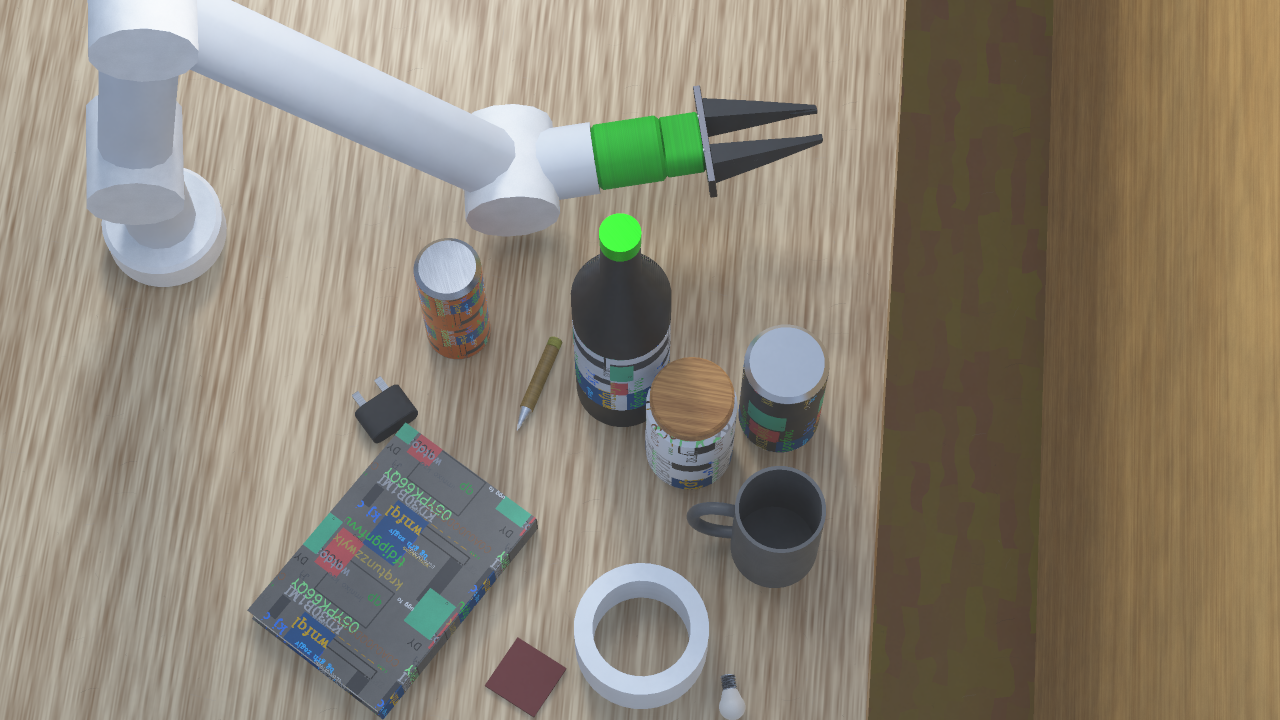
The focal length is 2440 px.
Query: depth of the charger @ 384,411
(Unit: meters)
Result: around 1.97 metres
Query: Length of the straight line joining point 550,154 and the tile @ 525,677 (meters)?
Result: around 0.41 metres
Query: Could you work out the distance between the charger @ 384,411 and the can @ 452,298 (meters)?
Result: around 0.14 metres
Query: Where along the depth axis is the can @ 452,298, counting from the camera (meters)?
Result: around 1.89 metres
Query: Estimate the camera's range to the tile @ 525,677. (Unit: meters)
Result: around 1.91 metres
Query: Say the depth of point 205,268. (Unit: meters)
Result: around 2.03 metres
